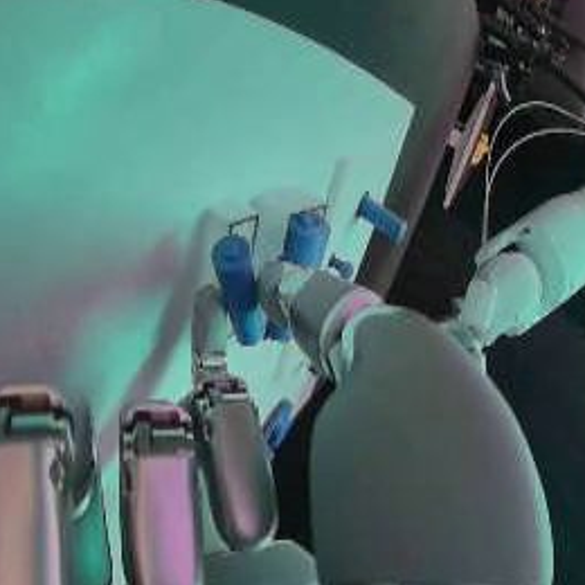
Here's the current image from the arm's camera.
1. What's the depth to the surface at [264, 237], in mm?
About 147 mm from the camera.
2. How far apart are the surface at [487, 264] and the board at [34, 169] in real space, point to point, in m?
About 0.46 m, straight-line.
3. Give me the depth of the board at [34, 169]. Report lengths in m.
Estimated at 0.06 m.
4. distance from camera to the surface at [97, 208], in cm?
Estimated at 8 cm.
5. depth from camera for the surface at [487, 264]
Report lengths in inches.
That's 15 in.
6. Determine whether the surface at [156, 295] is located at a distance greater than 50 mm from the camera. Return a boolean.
true
